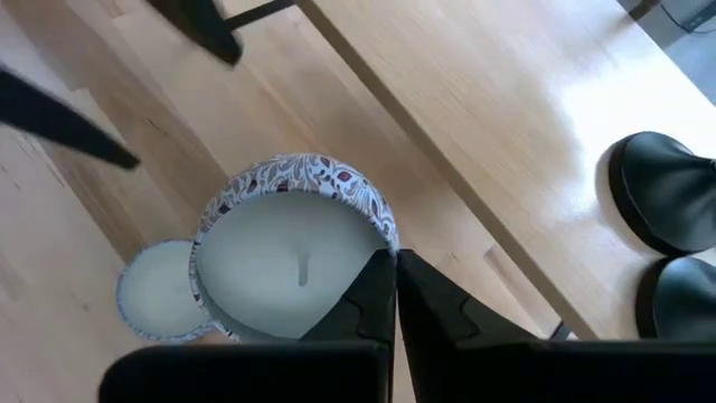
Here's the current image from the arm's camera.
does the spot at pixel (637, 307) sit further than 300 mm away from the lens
No

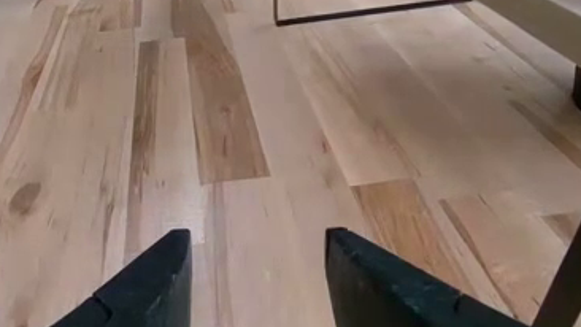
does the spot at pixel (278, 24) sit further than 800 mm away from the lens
No

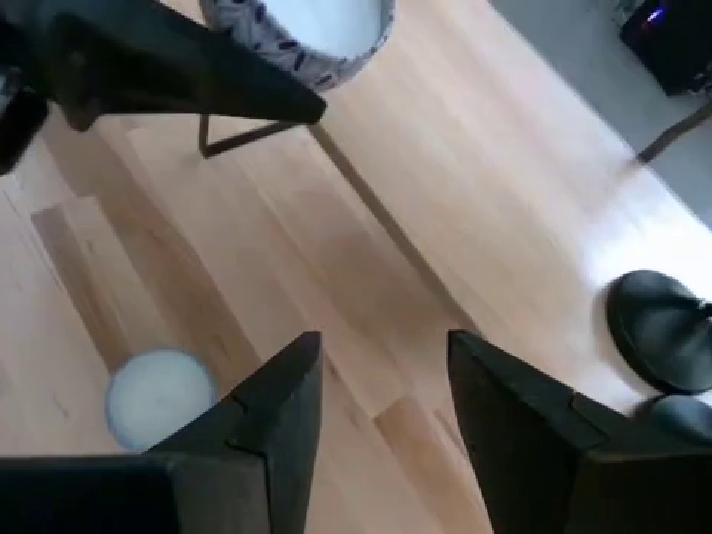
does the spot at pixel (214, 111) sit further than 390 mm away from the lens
No

